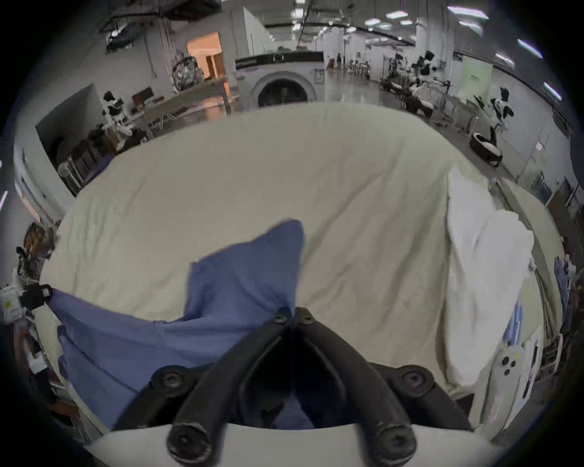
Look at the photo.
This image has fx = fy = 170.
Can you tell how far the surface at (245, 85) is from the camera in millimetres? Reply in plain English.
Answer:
Close to 848 mm.
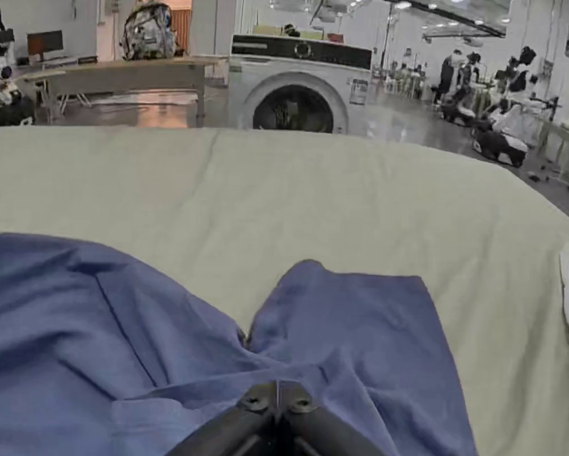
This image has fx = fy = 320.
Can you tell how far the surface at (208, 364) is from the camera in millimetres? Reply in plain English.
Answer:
Close to 211 mm.
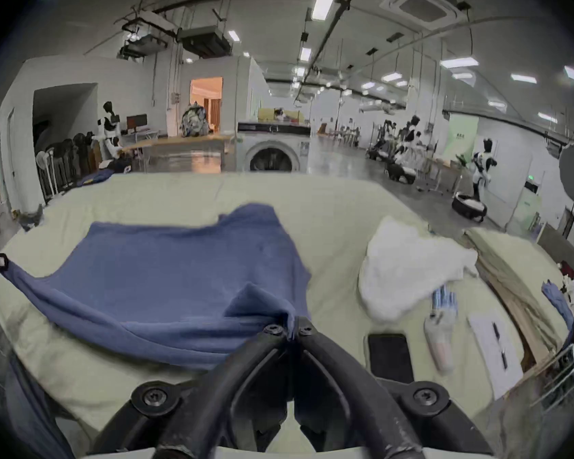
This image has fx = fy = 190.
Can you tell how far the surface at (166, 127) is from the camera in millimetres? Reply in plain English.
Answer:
Close to 4619 mm.
